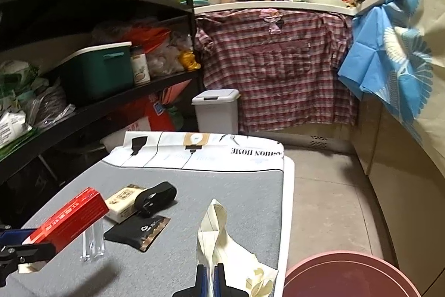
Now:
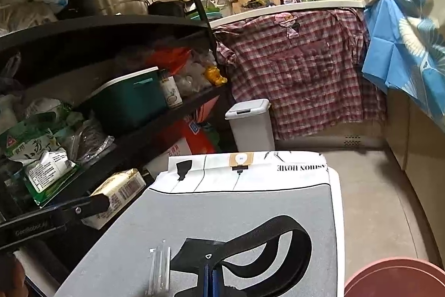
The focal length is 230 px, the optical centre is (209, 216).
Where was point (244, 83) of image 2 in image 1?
[217, 71]
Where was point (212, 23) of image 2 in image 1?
[196, 9]
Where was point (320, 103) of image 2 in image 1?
[290, 100]
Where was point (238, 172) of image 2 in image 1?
[191, 151]
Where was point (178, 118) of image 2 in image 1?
[143, 96]
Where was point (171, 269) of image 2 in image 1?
[105, 239]
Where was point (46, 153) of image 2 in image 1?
[6, 114]
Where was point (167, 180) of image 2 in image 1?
[120, 154]
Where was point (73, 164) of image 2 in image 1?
[30, 128]
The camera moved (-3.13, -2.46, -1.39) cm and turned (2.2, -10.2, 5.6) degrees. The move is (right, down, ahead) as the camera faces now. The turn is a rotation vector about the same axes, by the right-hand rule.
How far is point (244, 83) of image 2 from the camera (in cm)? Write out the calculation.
Same point in image 1: (217, 71)
Lens distortion: too large to triangulate
Depth by eye: about 104.8 cm
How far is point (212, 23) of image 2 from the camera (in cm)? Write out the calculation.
Same point in image 1: (196, 9)
Lens distortion: too large to triangulate
Depth by eye: about 87.4 cm
